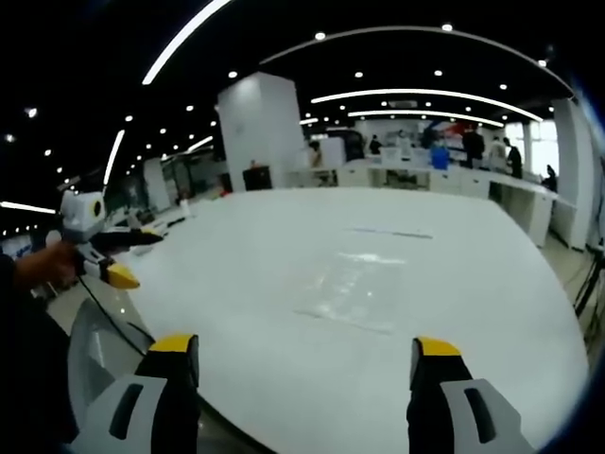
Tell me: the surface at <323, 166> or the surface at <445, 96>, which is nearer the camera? surface at <323, 166>
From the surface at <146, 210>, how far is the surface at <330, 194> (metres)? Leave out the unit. 5.37
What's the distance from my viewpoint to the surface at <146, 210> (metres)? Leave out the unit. 4.13
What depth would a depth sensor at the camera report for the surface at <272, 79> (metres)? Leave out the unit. 2.42
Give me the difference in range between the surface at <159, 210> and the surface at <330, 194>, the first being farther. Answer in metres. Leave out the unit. 3.37
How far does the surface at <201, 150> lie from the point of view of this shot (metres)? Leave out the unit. 4.90
